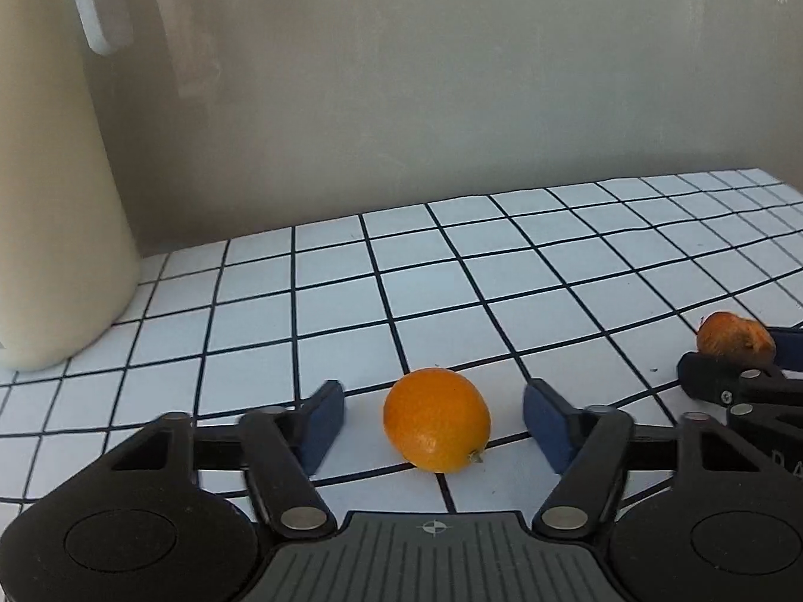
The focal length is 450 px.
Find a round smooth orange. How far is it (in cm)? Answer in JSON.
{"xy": [436, 418], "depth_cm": 13.1}
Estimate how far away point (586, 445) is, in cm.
8.2
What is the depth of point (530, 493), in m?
0.14
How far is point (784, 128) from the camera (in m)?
0.38
